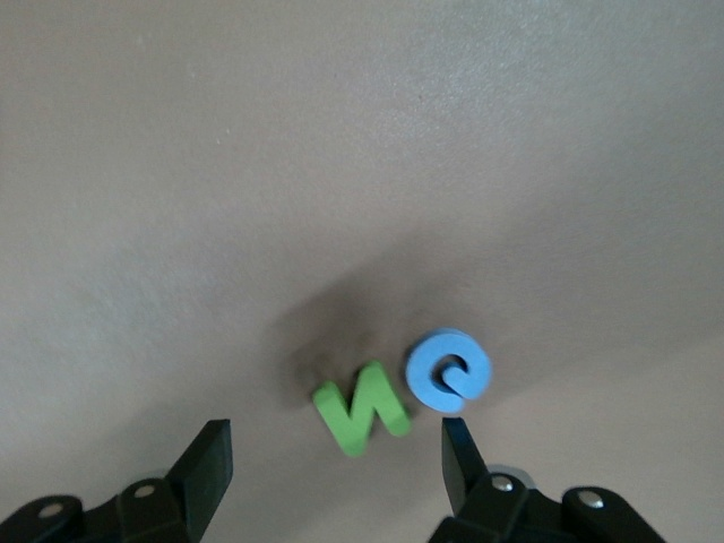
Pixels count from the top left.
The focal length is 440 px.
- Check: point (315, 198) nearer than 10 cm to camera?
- no
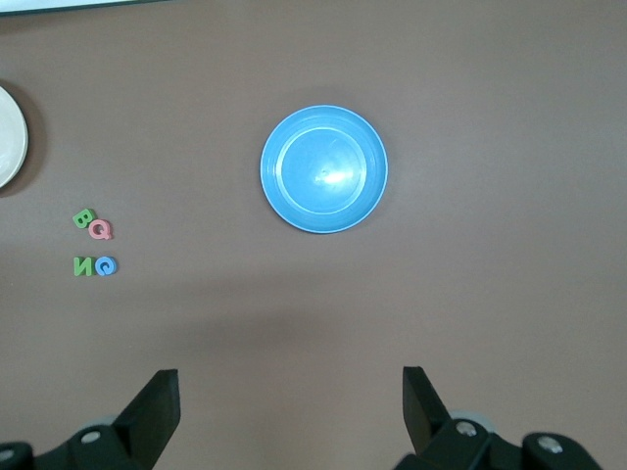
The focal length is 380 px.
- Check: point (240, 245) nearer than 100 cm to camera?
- yes
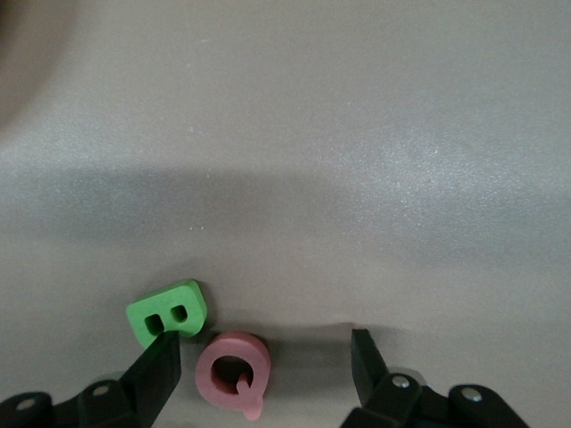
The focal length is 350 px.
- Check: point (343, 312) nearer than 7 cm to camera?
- no
